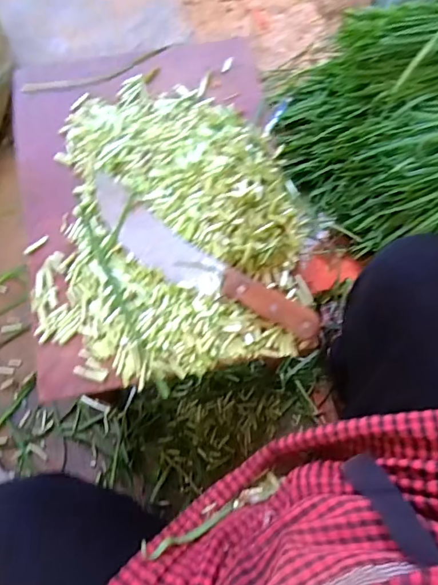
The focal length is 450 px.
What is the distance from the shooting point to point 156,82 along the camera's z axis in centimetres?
59.9

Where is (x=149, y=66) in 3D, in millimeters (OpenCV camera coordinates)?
(-95, -308, 614)

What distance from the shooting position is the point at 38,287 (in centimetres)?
51.4

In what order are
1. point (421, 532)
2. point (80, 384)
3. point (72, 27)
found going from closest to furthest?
point (421, 532) → point (80, 384) → point (72, 27)

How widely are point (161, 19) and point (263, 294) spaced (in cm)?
77.1

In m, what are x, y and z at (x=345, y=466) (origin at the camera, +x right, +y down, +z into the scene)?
(0.120, 0.166, 0.430)

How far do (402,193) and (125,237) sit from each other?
0.49 metres

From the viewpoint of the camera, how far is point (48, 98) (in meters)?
0.60

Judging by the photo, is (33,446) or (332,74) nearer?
(33,446)

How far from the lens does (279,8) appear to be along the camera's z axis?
0.98 metres

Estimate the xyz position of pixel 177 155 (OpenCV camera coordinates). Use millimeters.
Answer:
(-49, -161, 531)

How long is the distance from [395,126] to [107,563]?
0.77 m

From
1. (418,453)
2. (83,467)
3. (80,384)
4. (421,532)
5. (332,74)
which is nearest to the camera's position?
(421,532)

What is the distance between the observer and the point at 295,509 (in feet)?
1.28

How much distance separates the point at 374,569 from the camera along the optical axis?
11.80 inches

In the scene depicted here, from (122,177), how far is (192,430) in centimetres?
43.1

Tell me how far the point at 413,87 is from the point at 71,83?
1.808 feet

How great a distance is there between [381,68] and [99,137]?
0.51 metres

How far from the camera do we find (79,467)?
73.7 cm

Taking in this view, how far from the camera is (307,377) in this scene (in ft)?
2.55

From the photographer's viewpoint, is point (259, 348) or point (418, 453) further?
point (259, 348)

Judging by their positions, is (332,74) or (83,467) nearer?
(83,467)

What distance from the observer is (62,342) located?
19.78 inches
